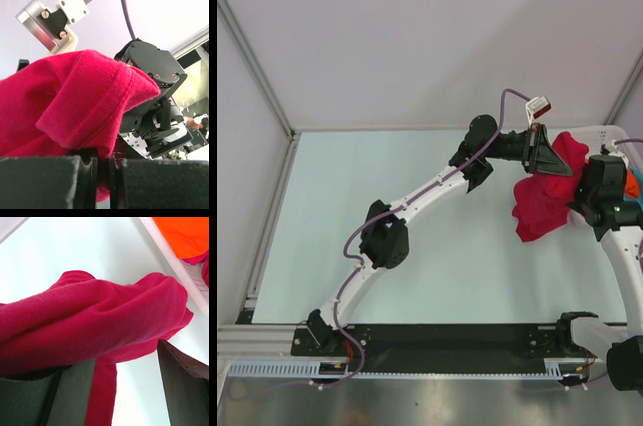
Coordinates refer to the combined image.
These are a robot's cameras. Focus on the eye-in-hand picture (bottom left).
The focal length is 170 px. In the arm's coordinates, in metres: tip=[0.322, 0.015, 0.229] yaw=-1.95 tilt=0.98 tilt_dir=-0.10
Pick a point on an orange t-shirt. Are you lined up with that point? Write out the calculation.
Orange t-shirt: pixel (196, 234)
Spot straight below the gripper: (126, 341)
Gap right in the picture ~ 0.058 m
Gap up in the picture ~ 0.140 m
Picture right, in the arm's axes = (cos(yaw), sin(yaw)) = (cos(-1.95), sin(-1.95)) = (-0.370, -0.929)
Picture up, in the arm's axes = (-sin(yaw), cos(yaw)) = (0.929, -0.370)
Move = gap right * picture right + gap up * picture up = 0.058 * (-0.370, -0.929) + 0.140 * (0.929, -0.370) = (0.109, -0.106) m
Goal = tip + move = (0.322, 0.015) + (0.109, -0.106) = (0.431, -0.091) m
Length of the move = sqrt(0.109**2 + (-0.106)**2) = 0.152 m
Lined up (within 0.02 m)? 0.152 >= 0.02, so no
